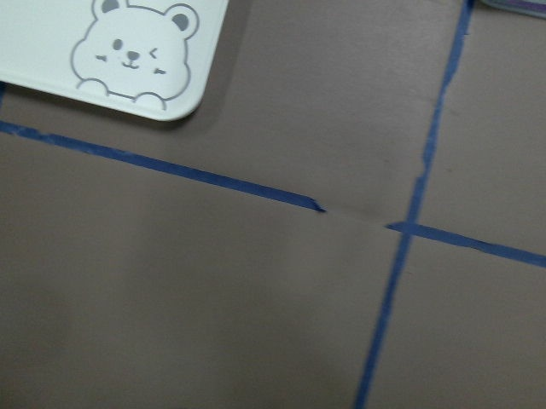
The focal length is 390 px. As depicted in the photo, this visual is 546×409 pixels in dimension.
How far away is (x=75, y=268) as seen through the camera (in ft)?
1.171

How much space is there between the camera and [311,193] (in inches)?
13.71

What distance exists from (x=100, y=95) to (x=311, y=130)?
0.640 feet

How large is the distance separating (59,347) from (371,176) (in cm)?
31.9

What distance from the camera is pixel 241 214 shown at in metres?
0.351

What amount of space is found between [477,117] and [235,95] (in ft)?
0.697

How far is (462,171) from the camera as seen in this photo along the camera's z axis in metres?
0.342

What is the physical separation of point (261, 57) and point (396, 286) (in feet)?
0.772

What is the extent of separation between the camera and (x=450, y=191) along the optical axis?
0.342 m

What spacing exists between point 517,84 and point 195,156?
0.289m

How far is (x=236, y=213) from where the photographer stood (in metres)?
0.351

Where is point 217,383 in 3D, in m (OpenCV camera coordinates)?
(-0.050, 0.159, 0.347)

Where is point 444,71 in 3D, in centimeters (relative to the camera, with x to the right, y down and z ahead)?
(14.9, -11.6, 34.5)

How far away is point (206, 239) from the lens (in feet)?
1.154

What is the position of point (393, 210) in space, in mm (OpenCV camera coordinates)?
(104, 7, 344)

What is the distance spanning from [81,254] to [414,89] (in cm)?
33.2

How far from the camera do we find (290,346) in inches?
13.58

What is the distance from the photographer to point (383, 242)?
0.344 m
